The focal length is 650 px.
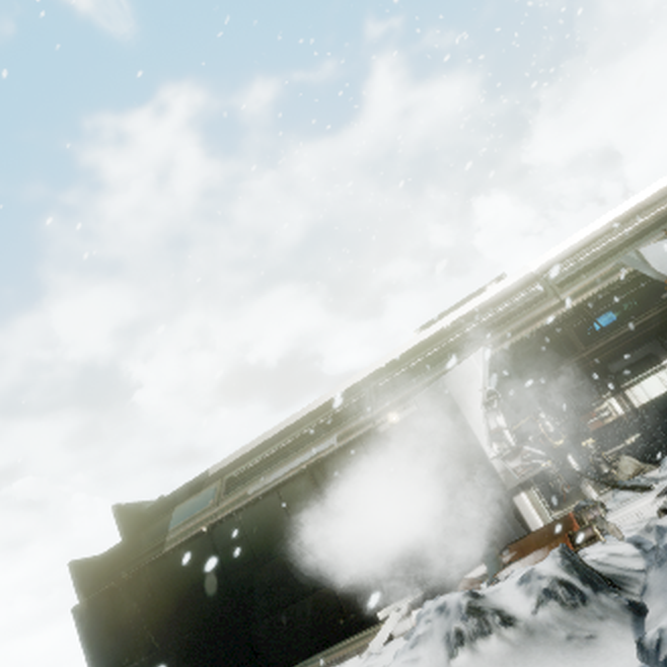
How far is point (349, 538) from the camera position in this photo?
10.6 metres

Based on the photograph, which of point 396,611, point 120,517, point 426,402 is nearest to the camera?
point 396,611

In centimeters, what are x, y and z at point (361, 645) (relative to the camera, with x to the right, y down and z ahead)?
(37, 454, 951)

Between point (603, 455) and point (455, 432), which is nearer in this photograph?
point (455, 432)

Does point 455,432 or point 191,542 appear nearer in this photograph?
point 455,432

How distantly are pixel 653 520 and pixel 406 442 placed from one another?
3.91 m

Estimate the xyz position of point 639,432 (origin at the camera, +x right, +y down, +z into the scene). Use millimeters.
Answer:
(7621, 2521, 16865)

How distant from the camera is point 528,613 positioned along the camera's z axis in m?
5.80

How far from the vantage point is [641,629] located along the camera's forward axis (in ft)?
17.5

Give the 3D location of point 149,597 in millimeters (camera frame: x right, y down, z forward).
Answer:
(-3473, 4916, 11925)

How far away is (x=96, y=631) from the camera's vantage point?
12.3m

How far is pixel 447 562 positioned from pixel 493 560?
125 cm

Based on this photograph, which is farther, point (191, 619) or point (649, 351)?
point (649, 351)

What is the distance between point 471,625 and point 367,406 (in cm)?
595

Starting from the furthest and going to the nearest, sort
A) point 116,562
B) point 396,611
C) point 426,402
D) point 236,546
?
point 116,562
point 236,546
point 426,402
point 396,611

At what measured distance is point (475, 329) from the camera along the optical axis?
478 inches

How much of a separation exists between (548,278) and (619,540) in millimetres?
4727

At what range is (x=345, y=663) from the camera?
9100mm

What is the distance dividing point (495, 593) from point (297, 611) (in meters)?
5.46

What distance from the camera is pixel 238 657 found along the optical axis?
1102 centimetres

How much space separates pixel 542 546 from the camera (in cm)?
886

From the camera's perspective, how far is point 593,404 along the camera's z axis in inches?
690

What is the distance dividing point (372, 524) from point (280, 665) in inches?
112
